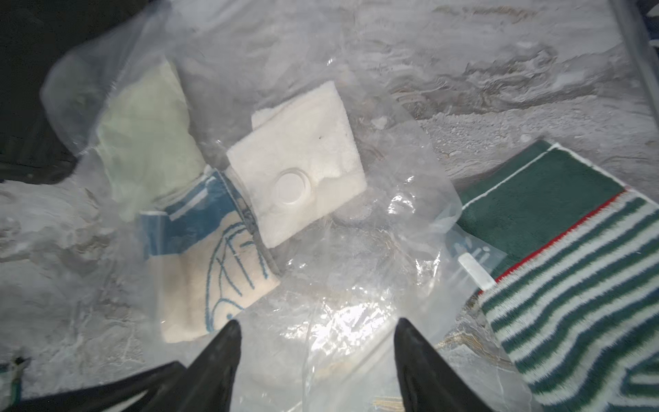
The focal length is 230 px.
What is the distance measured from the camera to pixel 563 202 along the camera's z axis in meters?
0.237

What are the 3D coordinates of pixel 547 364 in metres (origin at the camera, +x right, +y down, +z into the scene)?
(0.200, 0.133, 0.205)

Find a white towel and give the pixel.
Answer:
[303, 150]

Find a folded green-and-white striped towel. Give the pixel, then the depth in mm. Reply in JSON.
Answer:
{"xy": [570, 285], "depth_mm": 211}

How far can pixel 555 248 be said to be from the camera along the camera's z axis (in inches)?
8.72

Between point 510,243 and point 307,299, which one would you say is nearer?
point 510,243

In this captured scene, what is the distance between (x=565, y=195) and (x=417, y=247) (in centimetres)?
15.6

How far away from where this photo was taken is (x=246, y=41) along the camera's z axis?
0.388 meters

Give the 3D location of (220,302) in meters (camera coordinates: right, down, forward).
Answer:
(-0.138, 0.124, 0.313)

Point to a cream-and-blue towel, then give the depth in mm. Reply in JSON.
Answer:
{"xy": [213, 278], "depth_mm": 316}

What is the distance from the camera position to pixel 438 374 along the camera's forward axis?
0.066 m

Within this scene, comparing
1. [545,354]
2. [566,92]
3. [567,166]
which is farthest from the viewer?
[566,92]

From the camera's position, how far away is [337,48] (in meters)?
0.360

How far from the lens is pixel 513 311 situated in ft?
0.728

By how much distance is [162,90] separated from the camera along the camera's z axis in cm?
39.1

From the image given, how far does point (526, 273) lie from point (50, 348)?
0.700m

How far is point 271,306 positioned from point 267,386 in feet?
0.333

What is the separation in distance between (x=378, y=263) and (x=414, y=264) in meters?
0.047

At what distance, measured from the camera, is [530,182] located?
10.28 inches

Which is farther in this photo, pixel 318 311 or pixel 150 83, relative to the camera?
pixel 150 83
